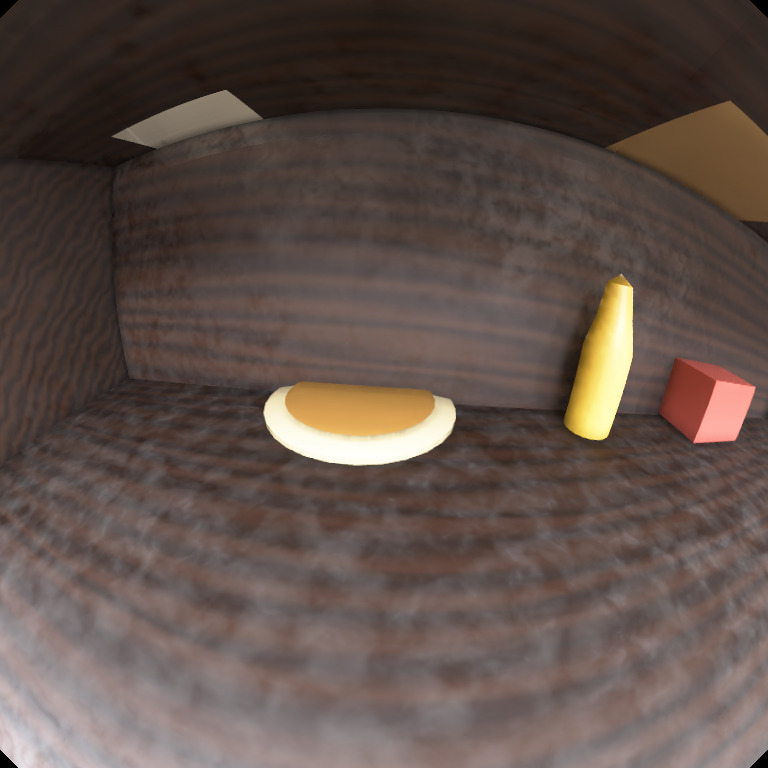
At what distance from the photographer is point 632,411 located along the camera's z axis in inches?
23.84

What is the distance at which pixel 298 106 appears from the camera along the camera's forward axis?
1.309 feet

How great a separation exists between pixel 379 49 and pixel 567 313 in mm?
546

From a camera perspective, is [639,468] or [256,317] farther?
[256,317]

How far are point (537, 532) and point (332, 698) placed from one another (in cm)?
28.0

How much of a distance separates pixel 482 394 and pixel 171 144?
869 millimetres

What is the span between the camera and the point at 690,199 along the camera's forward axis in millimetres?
395

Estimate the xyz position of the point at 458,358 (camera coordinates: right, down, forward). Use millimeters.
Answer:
(141, -48, 594)

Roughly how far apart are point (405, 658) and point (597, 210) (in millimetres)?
728

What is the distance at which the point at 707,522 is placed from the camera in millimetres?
270

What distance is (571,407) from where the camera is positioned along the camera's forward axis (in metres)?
0.53

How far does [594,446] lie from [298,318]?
1.978 ft

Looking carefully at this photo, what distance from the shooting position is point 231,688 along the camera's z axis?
14.5 cm

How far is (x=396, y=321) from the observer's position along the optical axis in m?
0.58

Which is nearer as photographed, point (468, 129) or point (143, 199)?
point (468, 129)

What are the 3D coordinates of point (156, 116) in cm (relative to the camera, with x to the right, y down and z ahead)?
(-39.3, -46.2, 31.0)

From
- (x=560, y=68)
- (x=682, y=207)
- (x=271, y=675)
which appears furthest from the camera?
(x=682, y=207)

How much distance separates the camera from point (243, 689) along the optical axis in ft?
0.48

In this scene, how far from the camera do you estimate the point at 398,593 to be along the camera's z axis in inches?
9.97

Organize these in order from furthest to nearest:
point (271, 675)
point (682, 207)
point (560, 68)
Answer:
point (682, 207) > point (560, 68) > point (271, 675)

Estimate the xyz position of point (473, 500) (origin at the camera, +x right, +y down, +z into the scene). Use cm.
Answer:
(11.3, 14.7, 37.6)

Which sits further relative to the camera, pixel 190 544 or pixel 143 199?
pixel 143 199

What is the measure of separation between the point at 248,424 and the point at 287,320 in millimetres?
211
